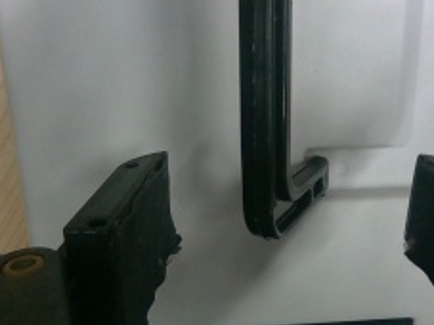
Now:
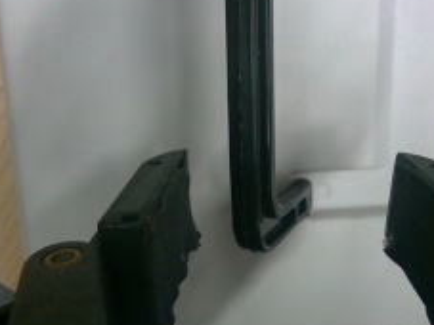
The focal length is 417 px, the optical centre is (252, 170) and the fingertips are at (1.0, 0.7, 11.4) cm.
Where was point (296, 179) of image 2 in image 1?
[311, 157]
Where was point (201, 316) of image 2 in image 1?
[210, 299]
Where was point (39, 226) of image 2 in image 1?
[39, 208]
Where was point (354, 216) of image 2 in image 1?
[374, 197]
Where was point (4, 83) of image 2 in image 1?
[1, 55]
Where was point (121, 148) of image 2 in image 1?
[125, 138]
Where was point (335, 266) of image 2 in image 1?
[352, 249]
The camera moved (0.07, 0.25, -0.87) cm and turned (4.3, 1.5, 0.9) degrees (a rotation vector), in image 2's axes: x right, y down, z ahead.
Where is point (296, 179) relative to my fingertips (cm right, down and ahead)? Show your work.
Match in image 1: (311, 157)
Lens distortion: small
With the camera's turn undone = (311, 157) rotated by (-4.3, -1.5, -0.9) degrees = (300, 187)
Shift in y = 187 - 179 = 8 px, too small to triangulate
Estimated depth ~ 14.2 cm
Right of the camera = (x - centre x) * depth / focal length = (296 - 252) * 14.2 / 417 = 1.5 cm
Down from the camera = (y - centre y) * depth / focal length = (179 - 170) * 14.2 / 417 = 0.3 cm
From the fingertips = (right, down, depth) - fingertips = (1.5, 0.3, 14.2) - (1.0, 0.7, 11.4) = (0.5, -0.4, 2.8) cm
If I closed now, would that point be between the fingertips? no
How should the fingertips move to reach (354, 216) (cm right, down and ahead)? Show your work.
Match in image 1: (374, 197)
Lens distortion: small, but the point shifts too little to triangulate reliably
Estimated depth ~ 14.6 cm
Right of the camera = (x - centre x) * depth / focal length = (354 - 252) * 14.6 / 417 = 3.6 cm
Down from the camera = (y - centre y) * depth / focal length = (216 - 170) * 14.6 / 417 = 1.6 cm
From the fingertips = (right, down, depth) - fingertips = (3.6, 1.6, 14.6) - (1.0, 0.7, 11.4) = (2.6, 0.9, 3.2) cm
If I closed now, would that point be between the fingertips? no
